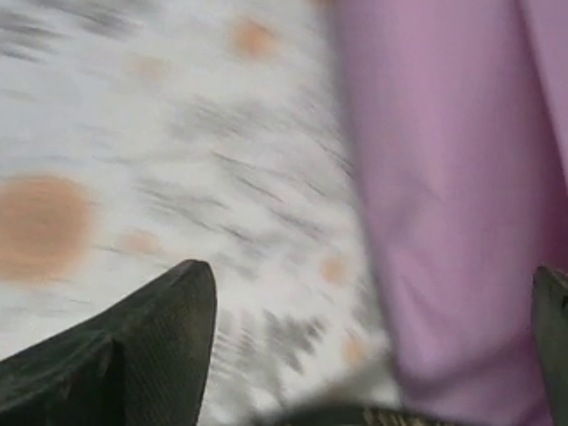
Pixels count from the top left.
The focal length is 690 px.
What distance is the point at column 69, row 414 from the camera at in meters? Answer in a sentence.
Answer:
The depth of the point at column 69, row 414 is 0.084 m.
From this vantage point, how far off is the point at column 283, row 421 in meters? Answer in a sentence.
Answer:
The camera depth at the point at column 283, row 421 is 0.391 m.
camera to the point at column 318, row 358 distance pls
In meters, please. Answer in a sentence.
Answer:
The distance from the camera to the point at column 318, row 358 is 0.390 m.
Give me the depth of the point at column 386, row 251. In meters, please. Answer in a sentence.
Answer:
The point at column 386, row 251 has a depth from the camera of 0.367 m.
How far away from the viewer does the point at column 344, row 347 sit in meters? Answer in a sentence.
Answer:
In camera coordinates, the point at column 344, row 347 has a depth of 0.398 m.
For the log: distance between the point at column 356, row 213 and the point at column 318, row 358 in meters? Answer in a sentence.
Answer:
A straight line from the point at column 356, row 213 to the point at column 318, row 358 would be 0.086 m long.
